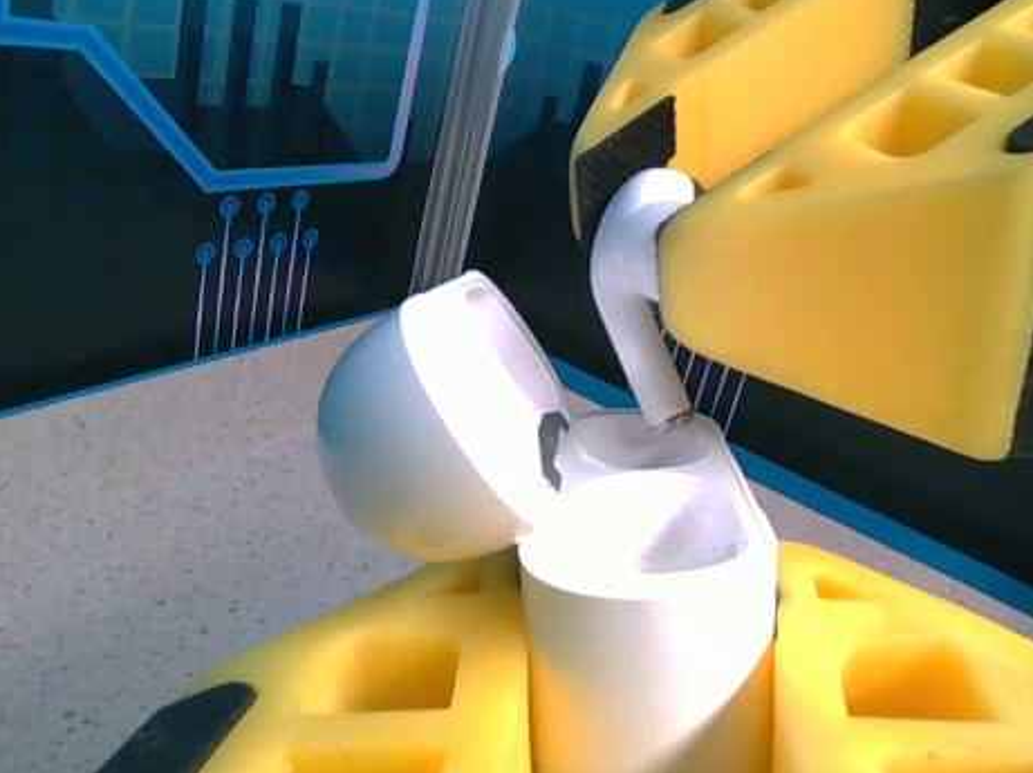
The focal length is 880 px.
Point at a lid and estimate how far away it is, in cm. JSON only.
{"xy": [440, 399], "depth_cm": 6.5}
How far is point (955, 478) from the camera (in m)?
0.753
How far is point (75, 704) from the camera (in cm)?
40.0
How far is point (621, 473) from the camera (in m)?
0.083
